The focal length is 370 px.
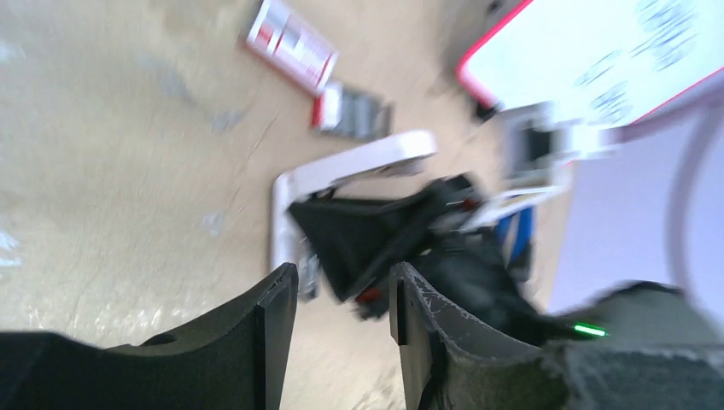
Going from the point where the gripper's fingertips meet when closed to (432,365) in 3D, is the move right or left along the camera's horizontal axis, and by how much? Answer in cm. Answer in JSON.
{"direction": "right", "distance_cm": 2.1}

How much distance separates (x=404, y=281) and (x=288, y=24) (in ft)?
0.713

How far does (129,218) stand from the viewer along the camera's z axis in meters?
0.218

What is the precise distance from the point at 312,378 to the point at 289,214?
171 mm

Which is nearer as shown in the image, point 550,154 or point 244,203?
point 550,154

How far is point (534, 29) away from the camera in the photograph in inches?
14.29

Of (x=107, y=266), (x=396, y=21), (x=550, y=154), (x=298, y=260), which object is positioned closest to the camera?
(x=550, y=154)

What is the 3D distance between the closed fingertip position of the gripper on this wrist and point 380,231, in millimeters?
72

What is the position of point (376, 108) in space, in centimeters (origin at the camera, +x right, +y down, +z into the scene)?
(0.8, -9.2, 33.8)

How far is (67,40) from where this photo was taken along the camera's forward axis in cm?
18.8

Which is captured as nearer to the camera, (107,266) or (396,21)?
(107,266)

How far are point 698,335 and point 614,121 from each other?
22.48 inches

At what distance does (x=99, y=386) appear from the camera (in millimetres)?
40

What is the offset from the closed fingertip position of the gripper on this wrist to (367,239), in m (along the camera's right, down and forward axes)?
(0.008, -0.006, 0.076)

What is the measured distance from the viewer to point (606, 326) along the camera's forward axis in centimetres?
12.7

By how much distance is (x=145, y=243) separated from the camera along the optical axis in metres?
0.225

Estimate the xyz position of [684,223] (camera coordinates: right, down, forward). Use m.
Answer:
(0.582, 0.027, 0.666)

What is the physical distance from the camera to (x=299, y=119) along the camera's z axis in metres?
0.293

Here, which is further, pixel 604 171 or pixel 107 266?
pixel 604 171

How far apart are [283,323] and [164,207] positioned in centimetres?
15.8

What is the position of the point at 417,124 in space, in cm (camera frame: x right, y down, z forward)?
(5.4, -9.1, 39.8)

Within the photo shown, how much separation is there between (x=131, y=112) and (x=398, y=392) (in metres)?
0.395

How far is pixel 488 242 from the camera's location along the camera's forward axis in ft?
0.673

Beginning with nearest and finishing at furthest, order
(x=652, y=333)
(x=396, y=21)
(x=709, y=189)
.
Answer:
(x=652, y=333), (x=396, y=21), (x=709, y=189)

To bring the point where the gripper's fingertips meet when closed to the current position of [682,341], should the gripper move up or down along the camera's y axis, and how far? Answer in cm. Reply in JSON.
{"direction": "down", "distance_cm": 2.1}

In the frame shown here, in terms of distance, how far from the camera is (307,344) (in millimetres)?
328

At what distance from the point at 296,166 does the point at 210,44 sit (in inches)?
4.09
